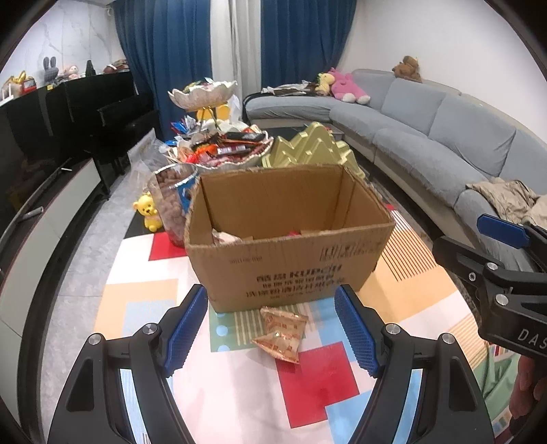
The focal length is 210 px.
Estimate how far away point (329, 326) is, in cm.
27.6
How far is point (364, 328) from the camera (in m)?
0.077
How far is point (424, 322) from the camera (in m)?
0.257
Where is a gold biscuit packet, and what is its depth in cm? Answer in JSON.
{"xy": [283, 335], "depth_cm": 23.4}
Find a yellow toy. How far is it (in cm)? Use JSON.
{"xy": [145, 205], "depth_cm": 39.8}
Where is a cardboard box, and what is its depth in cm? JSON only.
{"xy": [323, 202], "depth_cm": 35.9}
